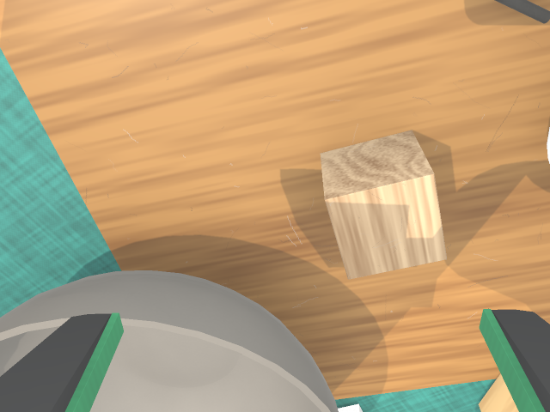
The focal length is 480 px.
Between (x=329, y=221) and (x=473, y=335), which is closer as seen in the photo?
(x=329, y=221)

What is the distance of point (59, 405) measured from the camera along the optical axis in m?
0.07

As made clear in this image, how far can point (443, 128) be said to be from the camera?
0.18 m

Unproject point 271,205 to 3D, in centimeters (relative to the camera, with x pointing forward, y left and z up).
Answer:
(20.4, 0.1, 0.0)

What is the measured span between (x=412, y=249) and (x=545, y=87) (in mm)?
76

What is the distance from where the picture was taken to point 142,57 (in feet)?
0.57

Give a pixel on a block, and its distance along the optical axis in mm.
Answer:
(383,205), 159 mm

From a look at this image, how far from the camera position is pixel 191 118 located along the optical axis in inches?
7.26

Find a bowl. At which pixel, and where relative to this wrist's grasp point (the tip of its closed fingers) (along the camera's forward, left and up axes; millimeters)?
[153,354], offset (155, 68, -55)

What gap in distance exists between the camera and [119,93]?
0.590 ft

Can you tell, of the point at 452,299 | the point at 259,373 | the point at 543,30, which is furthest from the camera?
the point at 259,373

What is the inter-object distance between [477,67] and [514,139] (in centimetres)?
3.4

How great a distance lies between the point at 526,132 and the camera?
0.18 metres

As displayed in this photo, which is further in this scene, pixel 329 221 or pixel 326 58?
pixel 329 221

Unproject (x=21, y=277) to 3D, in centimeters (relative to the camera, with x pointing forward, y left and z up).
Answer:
(23.3, 12.2, -3.5)

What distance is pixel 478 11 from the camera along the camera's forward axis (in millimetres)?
160

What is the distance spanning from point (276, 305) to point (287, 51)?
0.12m

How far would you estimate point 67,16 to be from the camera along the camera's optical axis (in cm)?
16.6

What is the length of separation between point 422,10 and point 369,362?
0.577 feet
